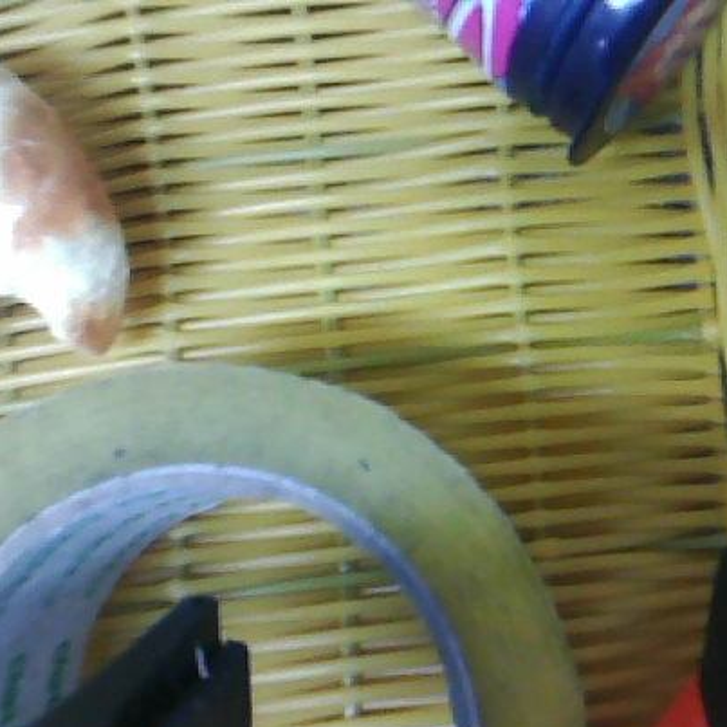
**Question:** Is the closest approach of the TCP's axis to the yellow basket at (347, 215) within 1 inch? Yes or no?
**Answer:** No.

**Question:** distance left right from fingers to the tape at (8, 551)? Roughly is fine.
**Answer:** About 3 inches left, I think.

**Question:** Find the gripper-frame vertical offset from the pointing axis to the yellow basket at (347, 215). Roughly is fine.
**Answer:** It's 2 inches up.

